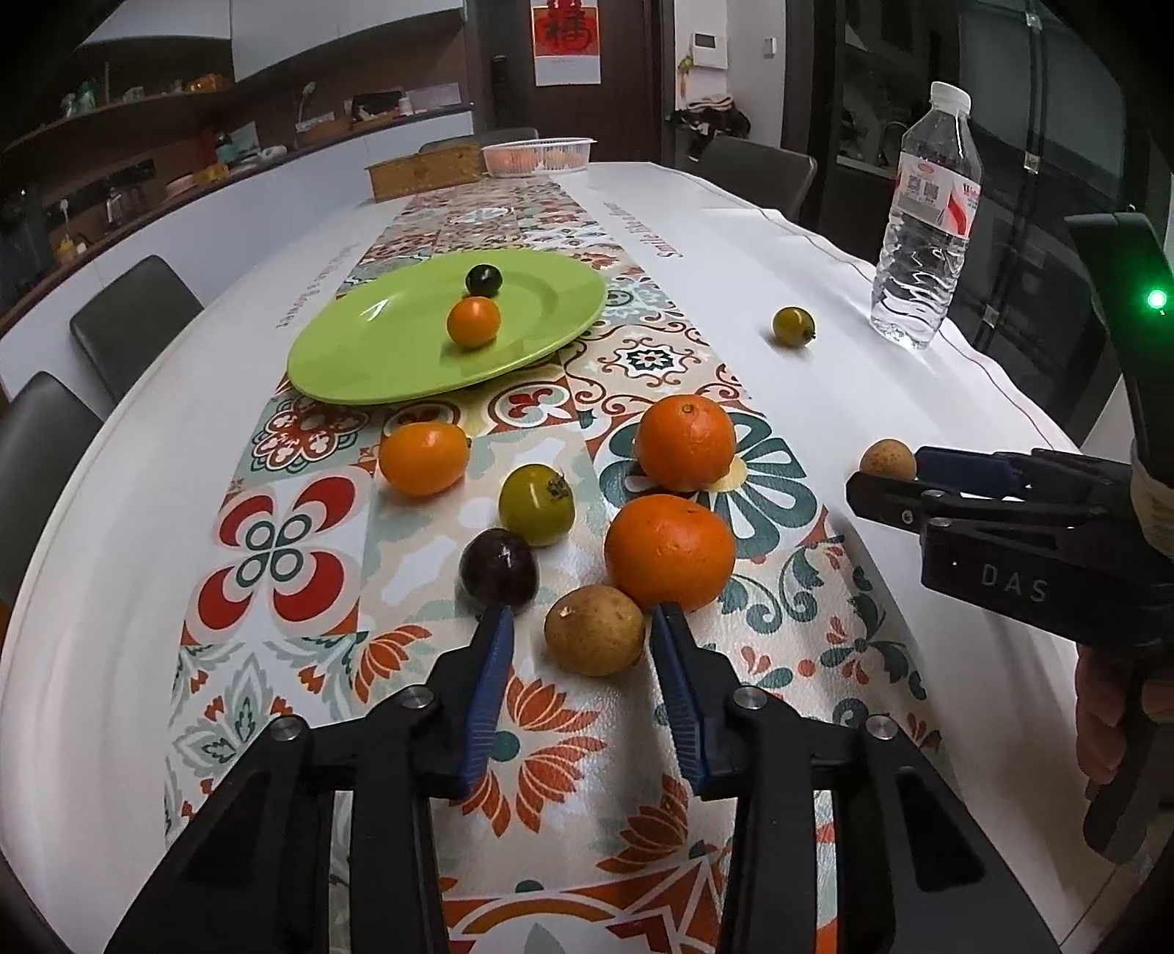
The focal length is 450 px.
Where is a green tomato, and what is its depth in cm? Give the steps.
Pixel: (536, 505)
Opposite edges: (505, 481), (570, 527)
Size in the image = sqrt((570 - 505)^2 + (527 - 481)^2) = 80 px
Real size: about 2.7 cm
Distance from the camera = focal length * real size / size in the image = 450 * 2.7 / 80 = 15.2 cm
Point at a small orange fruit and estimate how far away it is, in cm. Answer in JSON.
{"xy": [425, 455], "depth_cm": 16.6}
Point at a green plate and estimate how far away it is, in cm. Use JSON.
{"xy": [376, 346], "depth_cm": 26.7}
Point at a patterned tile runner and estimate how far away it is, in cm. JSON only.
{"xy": [323, 607], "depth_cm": 14.8}
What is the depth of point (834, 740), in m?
0.067
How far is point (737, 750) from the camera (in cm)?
6.9
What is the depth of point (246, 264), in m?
1.097
